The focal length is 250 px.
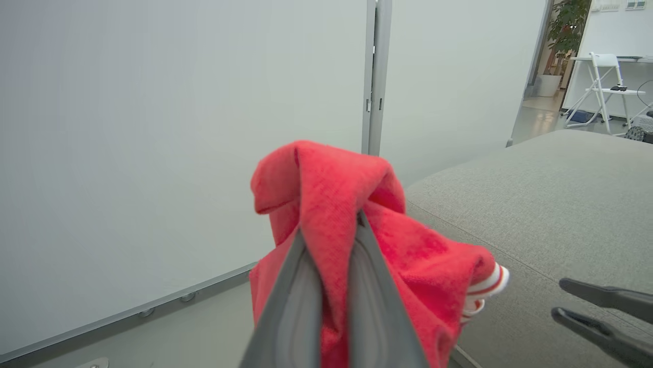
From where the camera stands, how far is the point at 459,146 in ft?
3.489

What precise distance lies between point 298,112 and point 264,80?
11.1 cm

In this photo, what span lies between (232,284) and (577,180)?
895 millimetres

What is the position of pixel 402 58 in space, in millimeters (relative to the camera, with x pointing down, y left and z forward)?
(-347, -224, 732)

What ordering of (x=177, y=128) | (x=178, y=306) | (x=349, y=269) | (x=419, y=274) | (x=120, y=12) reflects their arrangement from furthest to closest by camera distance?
1. (x=178, y=306)
2. (x=177, y=128)
3. (x=120, y=12)
4. (x=419, y=274)
5. (x=349, y=269)

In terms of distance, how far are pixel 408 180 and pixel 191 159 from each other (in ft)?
2.441

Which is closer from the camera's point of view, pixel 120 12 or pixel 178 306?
pixel 120 12

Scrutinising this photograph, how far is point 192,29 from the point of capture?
44.2 cm

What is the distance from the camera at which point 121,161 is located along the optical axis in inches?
18.08

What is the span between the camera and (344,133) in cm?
72.2

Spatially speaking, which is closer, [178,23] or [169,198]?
[178,23]

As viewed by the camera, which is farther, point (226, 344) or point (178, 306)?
point (178, 306)

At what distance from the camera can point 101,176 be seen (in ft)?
1.478

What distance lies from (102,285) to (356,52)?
2.641 feet

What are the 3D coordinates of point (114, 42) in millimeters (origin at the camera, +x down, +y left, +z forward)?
(-219, 347, 390)

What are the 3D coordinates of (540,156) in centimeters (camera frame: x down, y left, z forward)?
(-5.4, -58.1, 65.8)

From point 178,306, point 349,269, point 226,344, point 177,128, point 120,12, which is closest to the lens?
point 349,269

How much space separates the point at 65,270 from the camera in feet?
1.536

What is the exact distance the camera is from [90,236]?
0.473 metres

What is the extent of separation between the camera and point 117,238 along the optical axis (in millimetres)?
501

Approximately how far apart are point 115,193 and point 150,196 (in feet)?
0.195

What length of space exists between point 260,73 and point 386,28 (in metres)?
0.378

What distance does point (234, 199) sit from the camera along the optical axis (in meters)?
0.610
